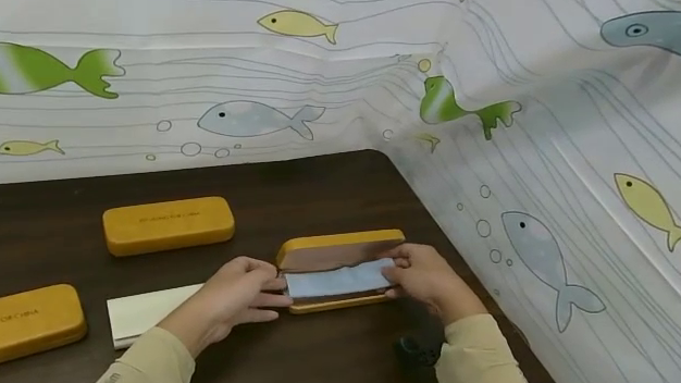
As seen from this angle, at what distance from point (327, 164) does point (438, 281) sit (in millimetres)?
383

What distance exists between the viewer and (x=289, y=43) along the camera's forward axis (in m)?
0.603

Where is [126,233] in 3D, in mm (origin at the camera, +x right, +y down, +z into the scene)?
(-263, 57, 599)

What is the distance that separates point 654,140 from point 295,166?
518 mm

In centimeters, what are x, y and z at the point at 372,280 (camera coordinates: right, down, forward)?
(4.0, 12.5, 63.8)

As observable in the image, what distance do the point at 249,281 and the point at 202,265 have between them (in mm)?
162

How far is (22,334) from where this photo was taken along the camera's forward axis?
46.8cm

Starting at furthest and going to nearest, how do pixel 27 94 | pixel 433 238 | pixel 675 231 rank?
pixel 433 238 → pixel 27 94 → pixel 675 231

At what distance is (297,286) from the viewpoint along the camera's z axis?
0.607 metres

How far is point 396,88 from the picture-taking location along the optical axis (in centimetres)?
74.3

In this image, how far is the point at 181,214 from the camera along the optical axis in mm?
633

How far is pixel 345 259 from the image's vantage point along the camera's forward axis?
0.662 m

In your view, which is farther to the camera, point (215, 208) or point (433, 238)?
point (433, 238)

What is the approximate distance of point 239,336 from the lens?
573 millimetres

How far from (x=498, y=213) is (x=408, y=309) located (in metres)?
0.183

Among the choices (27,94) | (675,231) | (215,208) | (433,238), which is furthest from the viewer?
(433,238)

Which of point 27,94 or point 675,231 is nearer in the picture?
point 675,231

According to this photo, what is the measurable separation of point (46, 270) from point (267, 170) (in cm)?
38.0

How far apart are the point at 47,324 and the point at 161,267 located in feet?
0.534

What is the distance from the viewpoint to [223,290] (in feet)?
1.567

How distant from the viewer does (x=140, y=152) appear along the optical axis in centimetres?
64.8

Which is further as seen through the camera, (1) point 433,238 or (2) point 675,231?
(1) point 433,238

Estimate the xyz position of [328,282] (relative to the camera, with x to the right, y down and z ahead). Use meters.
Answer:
(-0.015, 0.126, 0.625)
